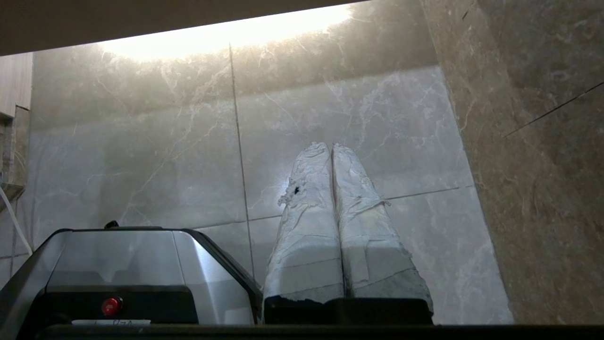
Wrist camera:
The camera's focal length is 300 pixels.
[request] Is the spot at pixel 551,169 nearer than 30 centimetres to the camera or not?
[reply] no
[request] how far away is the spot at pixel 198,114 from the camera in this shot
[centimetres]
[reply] approximately 82 centimetres
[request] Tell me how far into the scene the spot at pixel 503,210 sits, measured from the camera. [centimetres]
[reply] approximately 66 centimetres
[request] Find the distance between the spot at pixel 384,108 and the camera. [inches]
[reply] approximately 32 inches
